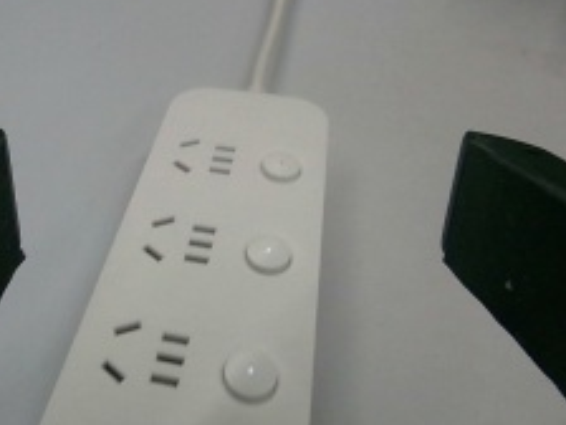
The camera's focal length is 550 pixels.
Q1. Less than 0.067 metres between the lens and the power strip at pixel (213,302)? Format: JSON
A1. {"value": false}

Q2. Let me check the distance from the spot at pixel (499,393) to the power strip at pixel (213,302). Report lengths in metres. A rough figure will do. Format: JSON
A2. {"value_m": 0.10}

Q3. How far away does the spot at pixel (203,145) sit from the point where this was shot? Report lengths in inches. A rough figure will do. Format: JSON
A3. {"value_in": 8}

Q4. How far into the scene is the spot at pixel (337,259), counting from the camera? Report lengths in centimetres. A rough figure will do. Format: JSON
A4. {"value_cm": 22}

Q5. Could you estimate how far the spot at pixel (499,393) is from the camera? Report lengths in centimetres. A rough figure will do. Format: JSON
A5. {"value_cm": 19}

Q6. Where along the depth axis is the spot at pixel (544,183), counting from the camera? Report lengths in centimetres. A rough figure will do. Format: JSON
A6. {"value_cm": 9}

